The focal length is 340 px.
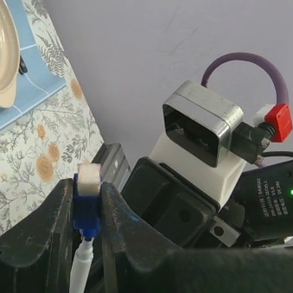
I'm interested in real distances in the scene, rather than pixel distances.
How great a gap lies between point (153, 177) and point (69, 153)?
1.154ft

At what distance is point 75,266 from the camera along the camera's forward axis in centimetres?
16.5

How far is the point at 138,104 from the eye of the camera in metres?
0.70

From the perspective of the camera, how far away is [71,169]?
1.749 feet

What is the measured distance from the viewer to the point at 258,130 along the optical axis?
200mm

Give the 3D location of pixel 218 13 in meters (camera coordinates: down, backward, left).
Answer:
(-0.230, -0.611, -0.123)

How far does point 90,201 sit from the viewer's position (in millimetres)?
136

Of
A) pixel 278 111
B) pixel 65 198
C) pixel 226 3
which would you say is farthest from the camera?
pixel 226 3

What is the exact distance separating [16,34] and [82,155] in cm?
23.6

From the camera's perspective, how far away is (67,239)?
10.0cm

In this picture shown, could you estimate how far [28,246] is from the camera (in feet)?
0.24

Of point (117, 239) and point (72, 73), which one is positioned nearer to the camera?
point (117, 239)

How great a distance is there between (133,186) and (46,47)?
0.43 m

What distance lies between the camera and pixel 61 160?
20.19 inches

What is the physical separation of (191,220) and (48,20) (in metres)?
0.52

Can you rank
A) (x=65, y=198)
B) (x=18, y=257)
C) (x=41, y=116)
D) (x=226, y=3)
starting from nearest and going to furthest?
(x=18, y=257) → (x=65, y=198) → (x=41, y=116) → (x=226, y=3)

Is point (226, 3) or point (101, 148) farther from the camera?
point (101, 148)

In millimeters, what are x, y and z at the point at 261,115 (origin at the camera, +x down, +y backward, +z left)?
(-18, -206, -64)

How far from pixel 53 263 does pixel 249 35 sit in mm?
624

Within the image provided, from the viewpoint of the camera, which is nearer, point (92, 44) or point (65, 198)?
point (65, 198)

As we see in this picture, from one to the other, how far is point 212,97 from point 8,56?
1.035 ft

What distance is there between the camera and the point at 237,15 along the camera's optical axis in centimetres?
60.9

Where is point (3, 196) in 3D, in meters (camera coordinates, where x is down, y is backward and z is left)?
(0.057, -0.367, 0.163)
